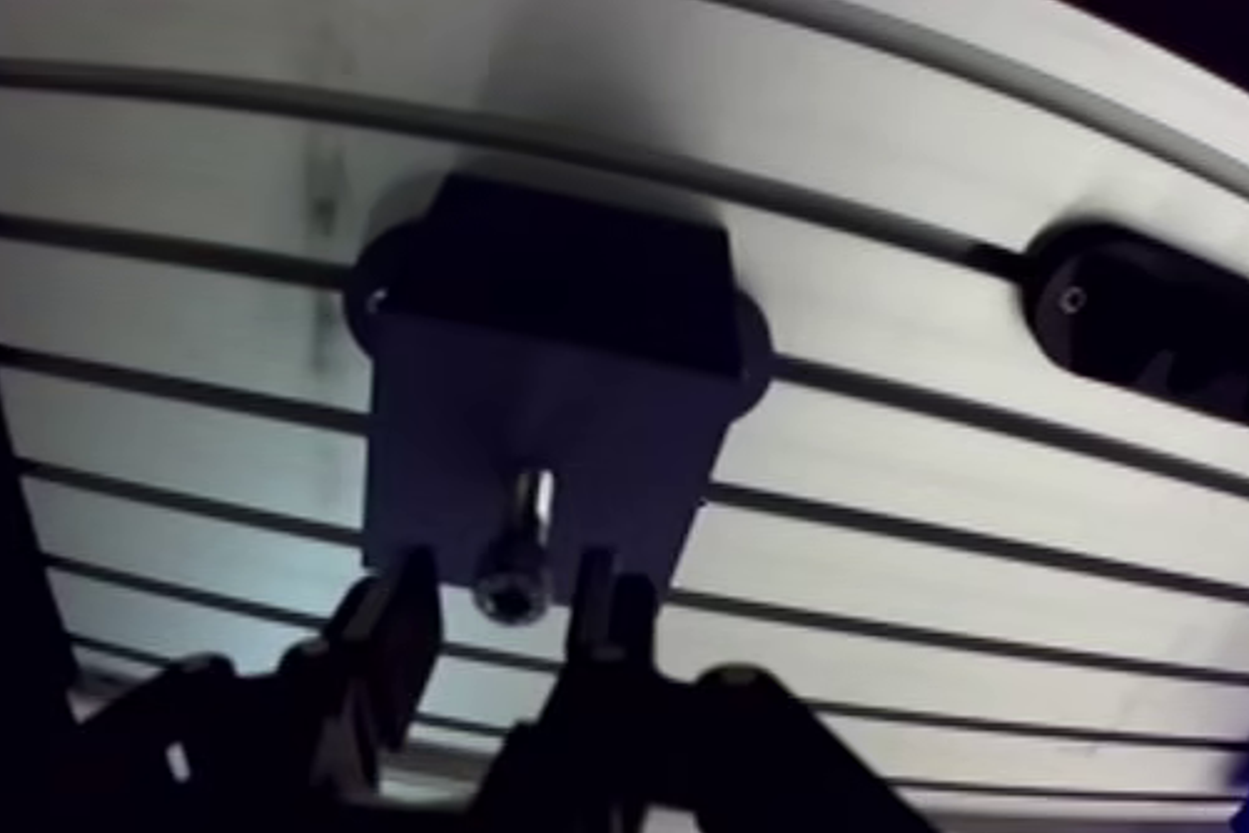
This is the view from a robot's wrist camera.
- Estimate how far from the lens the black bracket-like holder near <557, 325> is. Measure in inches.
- 7.4 in from the camera.
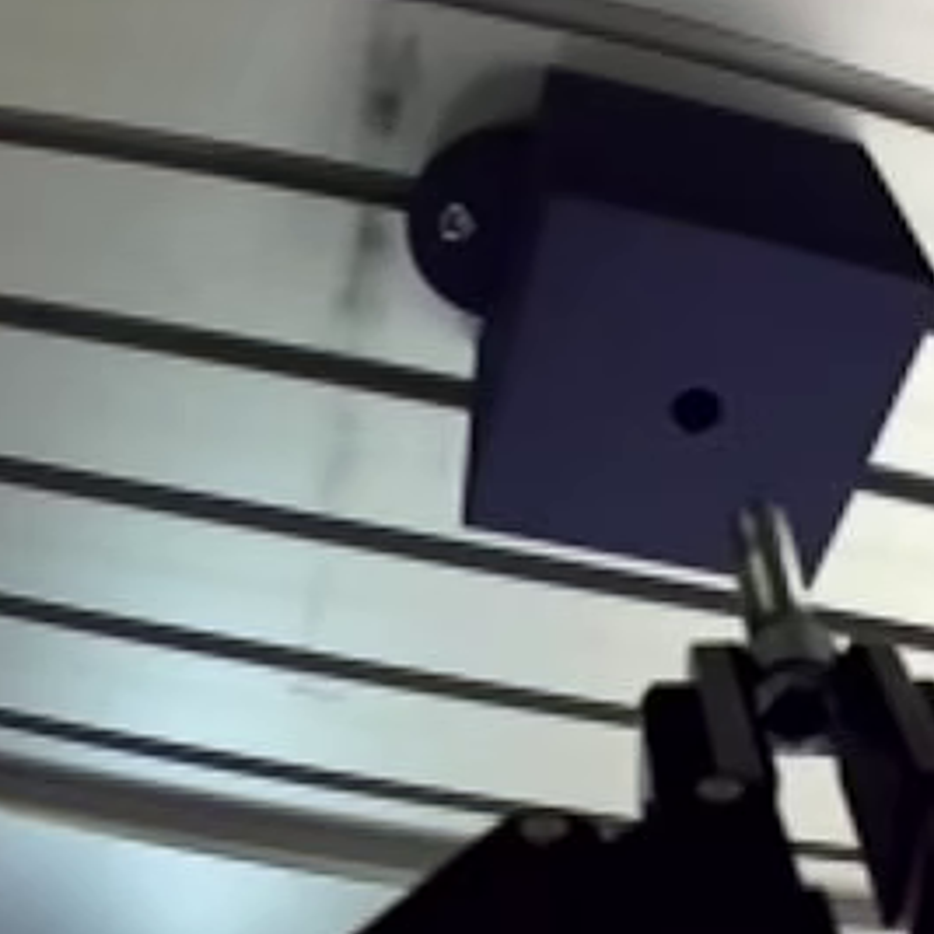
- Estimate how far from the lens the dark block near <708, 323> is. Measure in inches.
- 9.4 in from the camera.
